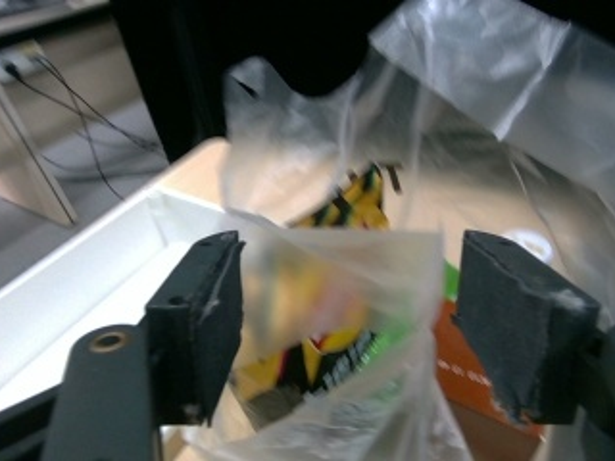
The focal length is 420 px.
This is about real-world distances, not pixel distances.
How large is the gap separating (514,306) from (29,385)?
0.475 meters

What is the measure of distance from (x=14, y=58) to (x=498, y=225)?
1549 millimetres

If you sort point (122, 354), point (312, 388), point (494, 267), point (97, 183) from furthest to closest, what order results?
point (97, 183), point (312, 388), point (494, 267), point (122, 354)

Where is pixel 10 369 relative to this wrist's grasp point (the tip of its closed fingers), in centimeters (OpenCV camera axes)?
(-30.4, 13.0, 30.1)

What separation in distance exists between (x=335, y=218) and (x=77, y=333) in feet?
1.148

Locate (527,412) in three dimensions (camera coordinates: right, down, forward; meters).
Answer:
(0.039, 0.033, 0.073)

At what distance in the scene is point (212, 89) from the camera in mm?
1415

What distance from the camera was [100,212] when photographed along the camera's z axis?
1.763m

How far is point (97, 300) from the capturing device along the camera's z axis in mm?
477

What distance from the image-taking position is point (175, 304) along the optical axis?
0.068 meters

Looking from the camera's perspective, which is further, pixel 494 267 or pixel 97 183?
pixel 97 183

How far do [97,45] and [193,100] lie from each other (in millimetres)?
478

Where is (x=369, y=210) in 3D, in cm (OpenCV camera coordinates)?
(4.0, -1.3, 26.7)

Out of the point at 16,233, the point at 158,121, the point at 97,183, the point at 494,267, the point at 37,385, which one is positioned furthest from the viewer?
the point at 97,183

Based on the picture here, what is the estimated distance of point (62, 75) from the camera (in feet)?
4.869

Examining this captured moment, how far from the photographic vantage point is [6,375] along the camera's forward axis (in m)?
0.412

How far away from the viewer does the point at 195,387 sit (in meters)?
0.070

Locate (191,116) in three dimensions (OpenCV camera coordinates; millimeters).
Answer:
(-415, -409, 1501)

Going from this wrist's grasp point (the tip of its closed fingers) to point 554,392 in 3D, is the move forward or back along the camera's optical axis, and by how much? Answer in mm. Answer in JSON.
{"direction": "back", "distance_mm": 43}

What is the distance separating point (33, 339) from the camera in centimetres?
42.7

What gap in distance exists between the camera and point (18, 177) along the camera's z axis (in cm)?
166.9

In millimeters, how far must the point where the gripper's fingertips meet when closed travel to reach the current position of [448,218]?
479

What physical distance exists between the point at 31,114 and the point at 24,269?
0.561 metres

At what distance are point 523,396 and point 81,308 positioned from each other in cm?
48.6

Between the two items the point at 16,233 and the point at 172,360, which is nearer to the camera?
the point at 172,360

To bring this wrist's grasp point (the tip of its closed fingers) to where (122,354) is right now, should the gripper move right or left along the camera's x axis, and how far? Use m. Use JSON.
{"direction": "left", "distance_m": 0.039}

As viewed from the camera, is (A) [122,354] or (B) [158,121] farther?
(B) [158,121]
